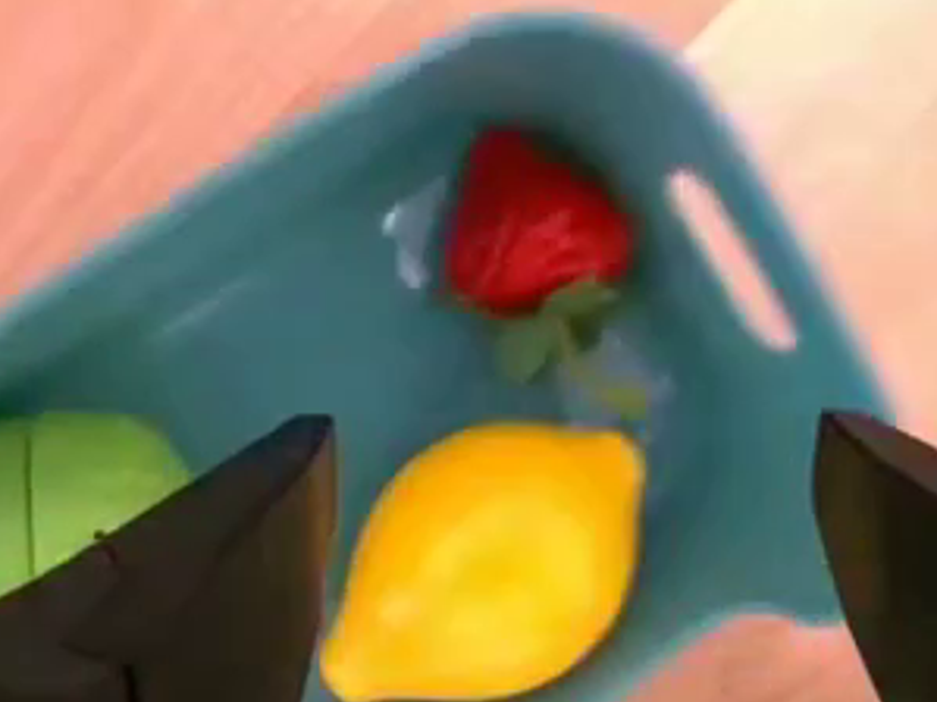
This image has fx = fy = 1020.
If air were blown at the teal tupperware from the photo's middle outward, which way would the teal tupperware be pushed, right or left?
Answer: left
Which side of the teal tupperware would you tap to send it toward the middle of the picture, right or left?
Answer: left
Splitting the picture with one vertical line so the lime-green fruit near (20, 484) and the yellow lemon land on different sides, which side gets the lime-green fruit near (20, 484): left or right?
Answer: left
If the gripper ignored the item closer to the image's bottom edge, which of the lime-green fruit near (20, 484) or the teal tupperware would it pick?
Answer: the teal tupperware
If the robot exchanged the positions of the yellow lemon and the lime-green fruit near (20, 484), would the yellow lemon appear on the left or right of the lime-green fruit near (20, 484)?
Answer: left
